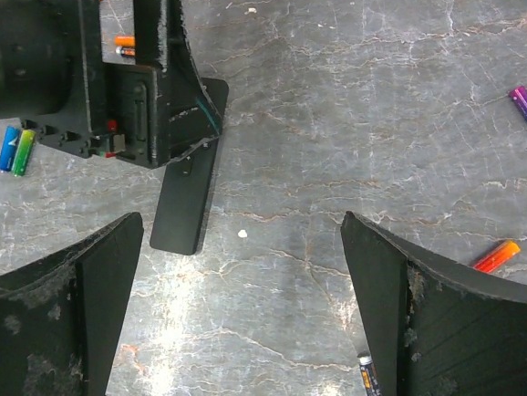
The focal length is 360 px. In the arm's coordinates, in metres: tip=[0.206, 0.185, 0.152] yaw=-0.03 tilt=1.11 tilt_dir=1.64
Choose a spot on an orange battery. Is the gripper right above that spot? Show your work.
Orange battery: at (507, 249)
Going straight down, the gripper lands at: (274, 237)
Offset right in the picture ~ 0.164 m
Offset up in the picture ~ -0.013 m
Picture right, in the arm's axes = (cos(yaw), sin(yaw)) = (cos(-0.03), sin(-0.03)) = (1.000, -0.030)
Picture up, in the arm's axes = (-sin(yaw), cos(yaw)) = (0.030, 1.000)
Move = offset right * picture right + offset up * picture up = 0.164 * (1.000, -0.030) + (-0.013) * (0.030, 1.000) = (0.164, -0.018) m
New position = tip + move = (0.206, 0.185) + (0.164, -0.018) = (0.370, 0.167) m
Length of the move = sqrt(0.164**2 + (-0.018)**2) = 0.165 m
Lined up (within 0.02 m)? 0.165 >= 0.02, so no
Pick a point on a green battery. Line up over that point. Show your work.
Green battery: at (26, 138)
Going straight down, the gripper lands at: (274, 237)
Offset right in the picture ~ -0.230 m
Offset up in the picture ~ 0.095 m
Picture right, in the arm's axes = (cos(yaw), sin(yaw)) = (cos(-0.03), sin(-0.03)) = (1.000, -0.030)
Picture up, in the arm's axes = (-sin(yaw), cos(yaw)) = (0.030, 1.000)
Move = offset right * picture right + offset up * picture up = -0.230 * (1.000, -0.030) + 0.095 * (0.030, 1.000) = (-0.227, 0.102) m
New position = tip + move = (0.206, 0.185) + (-0.227, 0.102) = (-0.021, 0.287) m
Length of the move = sqrt((-0.227)**2 + 0.102**2) = 0.249 m
Lined up already (within 0.02 m)? 0.249 >= 0.02, so no
